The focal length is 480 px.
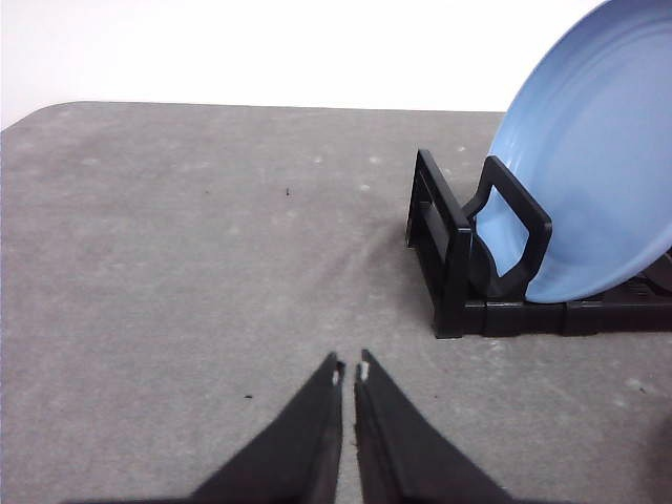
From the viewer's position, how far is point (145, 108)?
0.678 metres

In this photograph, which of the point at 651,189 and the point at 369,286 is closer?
the point at 651,189

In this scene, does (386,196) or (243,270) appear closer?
(243,270)

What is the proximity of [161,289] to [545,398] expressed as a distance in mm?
254

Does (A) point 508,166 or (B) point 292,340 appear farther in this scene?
(A) point 508,166

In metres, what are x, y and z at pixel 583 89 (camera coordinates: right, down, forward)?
(0.164, -0.113, 0.336)

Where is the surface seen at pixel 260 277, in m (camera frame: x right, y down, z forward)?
(-0.065, 0.019, 0.348)

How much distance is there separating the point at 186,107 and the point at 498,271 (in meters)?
0.542

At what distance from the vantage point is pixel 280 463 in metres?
0.075

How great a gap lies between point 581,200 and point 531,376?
121 millimetres

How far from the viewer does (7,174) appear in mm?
483

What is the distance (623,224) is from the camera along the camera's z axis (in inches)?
10.76

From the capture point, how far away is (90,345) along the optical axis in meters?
0.285

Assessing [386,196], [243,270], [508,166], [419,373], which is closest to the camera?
[419,373]

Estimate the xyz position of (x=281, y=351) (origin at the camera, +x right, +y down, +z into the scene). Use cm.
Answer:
(-4.1, 6.0, 28.6)

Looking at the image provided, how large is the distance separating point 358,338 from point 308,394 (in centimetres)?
19.9

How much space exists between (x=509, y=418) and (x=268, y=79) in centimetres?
58.6

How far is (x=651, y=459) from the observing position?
0.232 meters

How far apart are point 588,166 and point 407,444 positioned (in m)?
0.290

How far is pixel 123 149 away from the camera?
54.7cm

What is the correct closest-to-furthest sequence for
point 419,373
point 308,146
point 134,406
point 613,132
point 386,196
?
1. point 134,406
2. point 419,373
3. point 613,132
4. point 386,196
5. point 308,146

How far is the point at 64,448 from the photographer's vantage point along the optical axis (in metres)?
0.227

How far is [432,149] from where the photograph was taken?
1.907 feet
